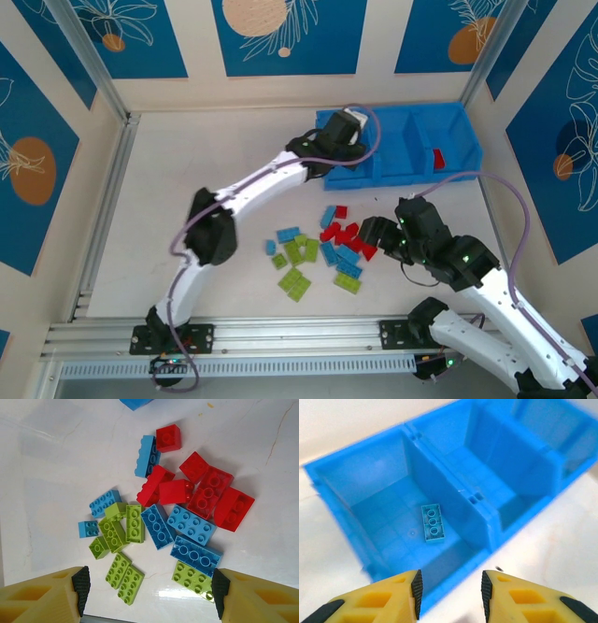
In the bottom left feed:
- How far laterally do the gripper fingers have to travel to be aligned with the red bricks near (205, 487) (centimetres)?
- About 7.3 centimetres to the right.
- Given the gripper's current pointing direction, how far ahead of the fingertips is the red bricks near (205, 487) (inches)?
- Close to 6.4 inches.
